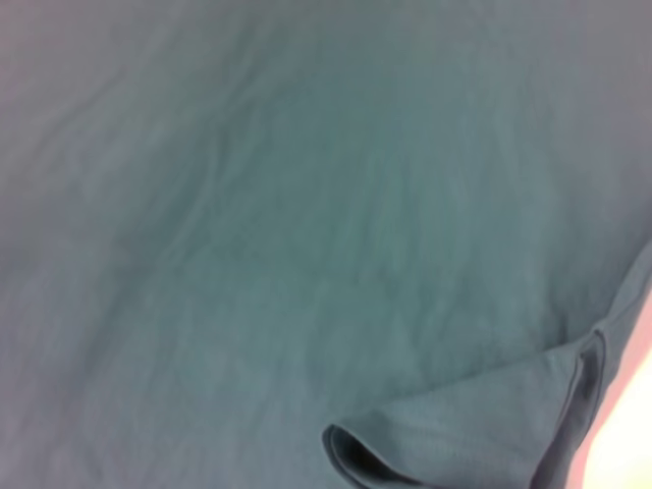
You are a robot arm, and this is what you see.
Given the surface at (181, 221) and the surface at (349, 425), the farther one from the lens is the surface at (181, 221).
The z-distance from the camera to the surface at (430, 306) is 29.6 cm.
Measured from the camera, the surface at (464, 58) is 35.0 cm away.
